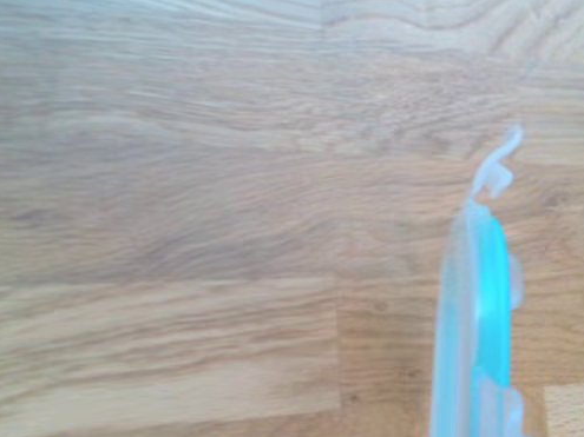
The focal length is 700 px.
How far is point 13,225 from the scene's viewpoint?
0.773ft

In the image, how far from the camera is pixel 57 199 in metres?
0.24

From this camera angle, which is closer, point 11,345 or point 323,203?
point 11,345

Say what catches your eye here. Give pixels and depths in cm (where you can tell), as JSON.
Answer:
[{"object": "lid", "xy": [478, 350]}, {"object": "wooden counter", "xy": [178, 210], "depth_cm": 25.7}]

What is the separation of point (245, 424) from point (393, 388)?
0.06m

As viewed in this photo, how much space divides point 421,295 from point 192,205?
102mm

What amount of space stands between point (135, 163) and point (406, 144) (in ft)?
0.37

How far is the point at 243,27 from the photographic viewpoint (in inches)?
10.78

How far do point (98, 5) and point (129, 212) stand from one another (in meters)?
0.07

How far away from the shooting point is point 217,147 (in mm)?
265

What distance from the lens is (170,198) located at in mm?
256

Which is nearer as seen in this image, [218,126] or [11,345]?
[11,345]

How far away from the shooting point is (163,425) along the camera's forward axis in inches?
9.74

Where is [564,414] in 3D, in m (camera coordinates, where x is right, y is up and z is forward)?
(0.121, -0.087, 0.313)

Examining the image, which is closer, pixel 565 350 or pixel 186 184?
pixel 186 184

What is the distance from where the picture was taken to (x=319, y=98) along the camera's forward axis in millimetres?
284

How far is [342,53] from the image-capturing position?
29.0 cm

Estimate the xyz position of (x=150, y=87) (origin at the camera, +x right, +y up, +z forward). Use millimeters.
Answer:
(-51, 47, 257)
